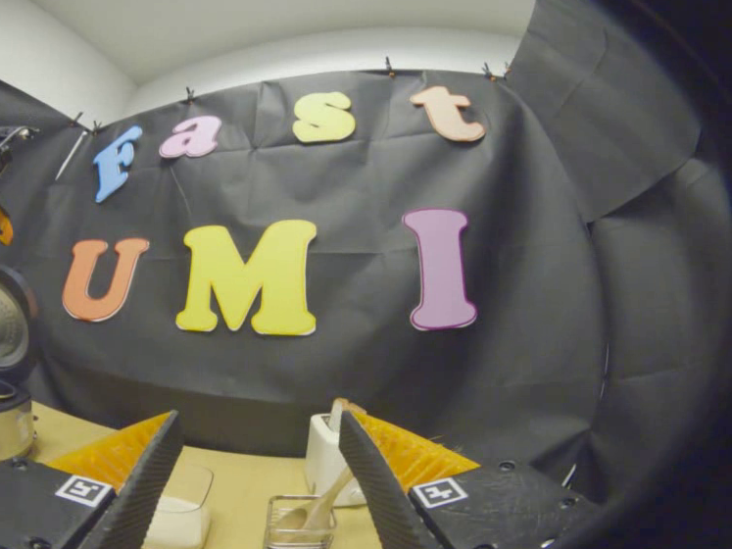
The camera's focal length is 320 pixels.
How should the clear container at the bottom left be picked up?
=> Gently, by its sides, keeping it level.
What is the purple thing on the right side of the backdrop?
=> It is a large cut-out capital letter I.
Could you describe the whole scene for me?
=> A two-fingered gripper reaches over a pale tabletop with a few containers and utensils on it. Behind the table hangs a creased dark cloth held up by clips, decorated with large colourful letters. A white wall and ceiling show above the cloth.
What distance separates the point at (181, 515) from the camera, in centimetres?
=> 23.3 cm
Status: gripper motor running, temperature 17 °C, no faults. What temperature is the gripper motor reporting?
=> 17 °C
